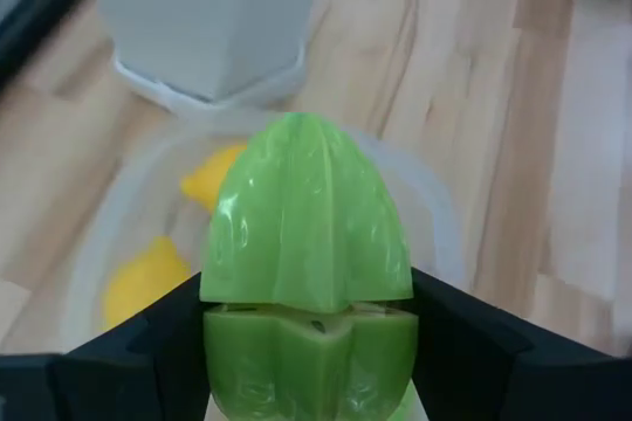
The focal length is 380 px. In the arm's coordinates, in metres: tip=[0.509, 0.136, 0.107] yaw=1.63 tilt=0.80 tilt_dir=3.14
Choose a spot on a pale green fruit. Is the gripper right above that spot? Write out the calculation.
Pale green fruit: pixel (308, 269)
Where the gripper would land: (304, 280)
Offset right in the picture ≈ -0.004 m
Offset up in the picture ≈ -0.007 m (as if seen from straight overhead; perspective puts the point's pixel above the landing spot)
Picture right, in the arm's axes = (cos(yaw), sin(yaw)) = (cos(1.63), sin(1.63)) = (-0.059, 0.998)
Picture up, in the arm's axes = (-sin(yaw), cos(yaw)) = (-0.998, -0.059)
Move = offset right × picture right + offset up × picture up = -0.004 × (-0.059, 0.998) + (-0.007) × (-0.998, -0.059) = (0.007, -0.004) m
Target = tip + move = (0.509, 0.136) + (0.007, -0.004) = (0.516, 0.132) m
Distance to move = √(0.007² + (-0.004)²) = 0.008 m
Lined up (within 0.02 m)? 0.008 < 0.02, so yes
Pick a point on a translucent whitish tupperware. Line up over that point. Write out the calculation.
Translucent whitish tupperware: pixel (435, 222)
Where the gripper would land: (304, 280)
Offset right in the picture ≈ 0.075 m
Offset up in the picture ≈ 0.047 m
Picture right, in the arm's axes = (cos(yaw), sin(yaw)) = (cos(1.63), sin(1.63)) = (-0.059, 0.998)
Picture up, in the arm's axes = (-sin(yaw), cos(yaw)) = (-0.998, -0.059)
Move = offset right × picture right + offset up × picture up = 0.075 × (-0.059, 0.998) + 0.047 × (-0.998, -0.059) = (-0.051, 0.072) m
Target = tip + move = (0.509, 0.136) + (-0.051, 0.072) = (0.458, 0.208) m
Distance to move = √((-0.051)² + 0.072²) = 0.088 m
Already lined up (within 0.02 m)? 0.088 ≥ 0.02, so no
